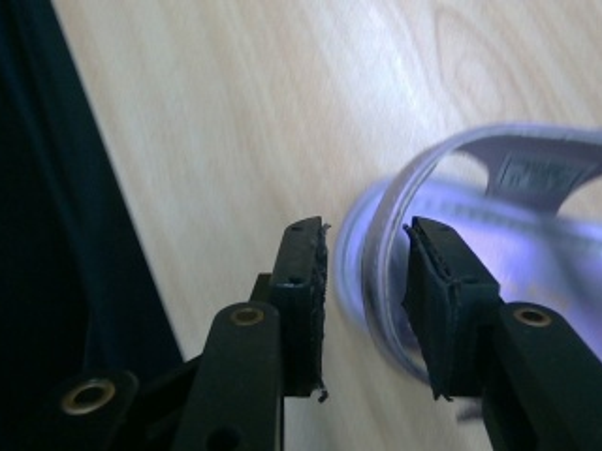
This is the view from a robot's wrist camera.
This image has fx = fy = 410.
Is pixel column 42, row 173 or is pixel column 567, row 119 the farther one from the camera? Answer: pixel column 42, row 173
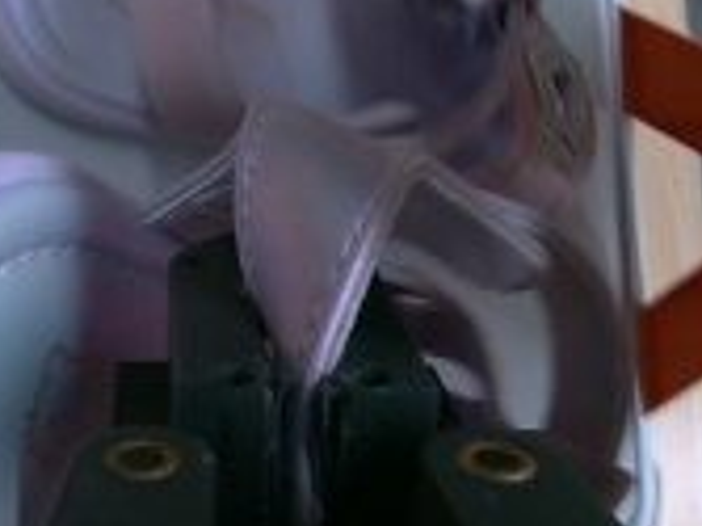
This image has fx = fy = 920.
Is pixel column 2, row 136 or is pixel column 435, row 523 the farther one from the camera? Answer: pixel column 2, row 136
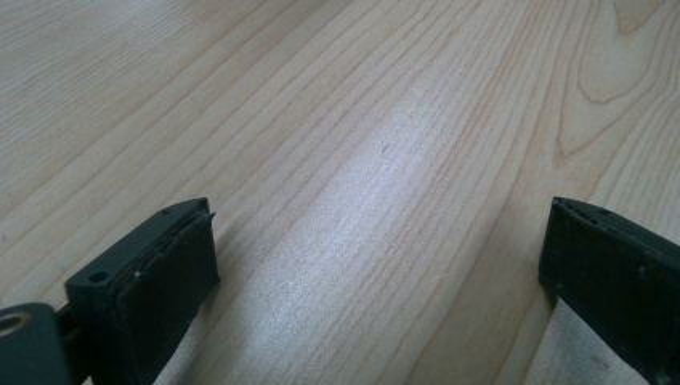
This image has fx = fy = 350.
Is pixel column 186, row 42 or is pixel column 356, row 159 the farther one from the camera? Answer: pixel column 186, row 42
